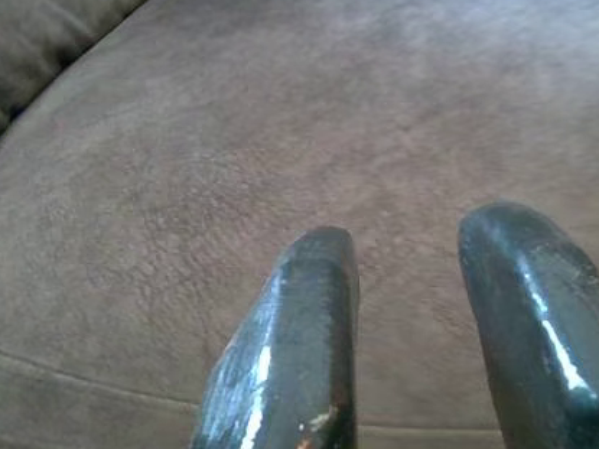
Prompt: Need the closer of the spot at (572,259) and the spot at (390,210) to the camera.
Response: The spot at (572,259)

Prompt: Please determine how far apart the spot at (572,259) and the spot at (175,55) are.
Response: 0.302 meters

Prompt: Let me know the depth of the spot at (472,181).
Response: 0.241 meters

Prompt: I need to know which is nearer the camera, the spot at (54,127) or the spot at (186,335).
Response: The spot at (186,335)

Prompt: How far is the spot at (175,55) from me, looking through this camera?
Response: 0.336 meters

